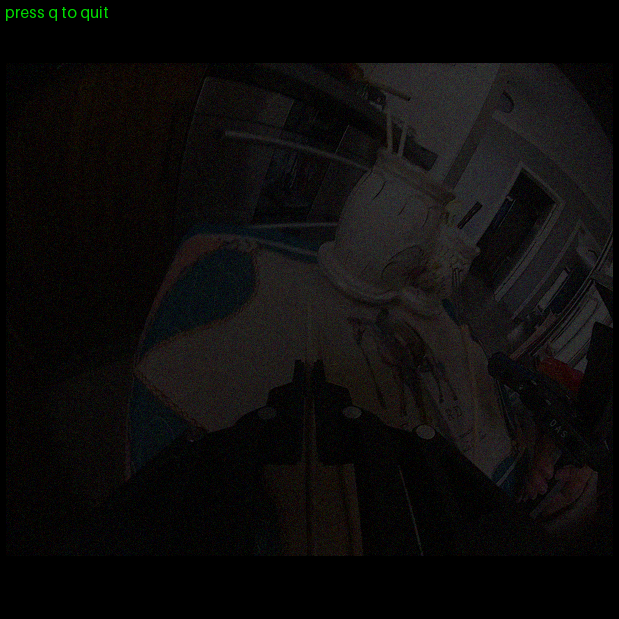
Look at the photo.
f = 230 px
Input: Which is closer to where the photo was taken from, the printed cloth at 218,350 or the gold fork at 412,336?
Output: the printed cloth
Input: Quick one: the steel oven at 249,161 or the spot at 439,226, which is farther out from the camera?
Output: the steel oven at 249,161
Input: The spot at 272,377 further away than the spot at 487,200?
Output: no
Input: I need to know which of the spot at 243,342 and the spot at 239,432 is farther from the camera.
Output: the spot at 243,342
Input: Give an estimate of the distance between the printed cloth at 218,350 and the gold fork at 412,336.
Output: 20.2 centimeters
